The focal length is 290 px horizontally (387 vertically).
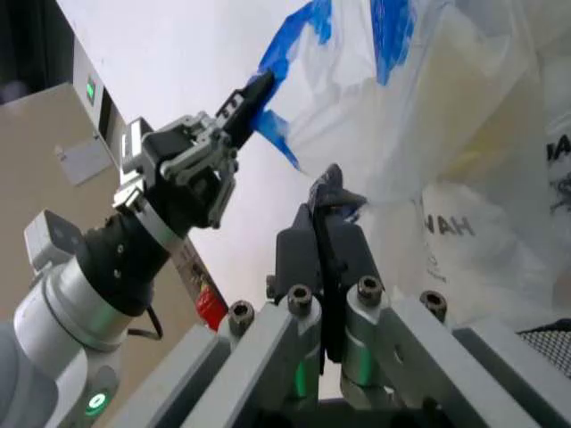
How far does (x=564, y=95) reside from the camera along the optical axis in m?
0.291

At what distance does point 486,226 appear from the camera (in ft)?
1.020

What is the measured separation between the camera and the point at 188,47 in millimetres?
613

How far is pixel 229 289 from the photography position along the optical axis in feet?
2.896

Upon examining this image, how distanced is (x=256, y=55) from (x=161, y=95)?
1.088ft

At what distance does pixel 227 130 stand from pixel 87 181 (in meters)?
2.229

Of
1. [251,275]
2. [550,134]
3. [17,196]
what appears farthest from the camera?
[17,196]

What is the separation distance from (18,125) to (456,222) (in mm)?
2547

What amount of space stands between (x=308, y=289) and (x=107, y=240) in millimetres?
205

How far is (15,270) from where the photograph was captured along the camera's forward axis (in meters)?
1.664

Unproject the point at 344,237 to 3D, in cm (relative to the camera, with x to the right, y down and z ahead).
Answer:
(2.5, 0.7, 11.7)

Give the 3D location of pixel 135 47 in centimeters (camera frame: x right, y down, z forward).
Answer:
(-37.0, -31.6, 72.3)

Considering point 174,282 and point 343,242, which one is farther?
point 174,282

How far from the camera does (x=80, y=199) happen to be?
1.967m

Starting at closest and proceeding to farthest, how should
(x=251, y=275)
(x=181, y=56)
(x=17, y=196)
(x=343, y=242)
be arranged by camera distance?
(x=343, y=242) < (x=181, y=56) < (x=251, y=275) < (x=17, y=196)

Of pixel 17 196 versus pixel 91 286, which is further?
pixel 17 196

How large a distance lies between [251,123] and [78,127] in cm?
240.2

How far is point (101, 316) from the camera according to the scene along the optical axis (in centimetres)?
23.1

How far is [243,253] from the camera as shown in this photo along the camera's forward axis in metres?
0.774

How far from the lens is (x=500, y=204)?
0.306 metres

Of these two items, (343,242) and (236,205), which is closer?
(343,242)

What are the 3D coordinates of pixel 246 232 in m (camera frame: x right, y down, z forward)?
(-0.089, 0.033, 0.731)

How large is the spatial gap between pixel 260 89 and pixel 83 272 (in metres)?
0.185
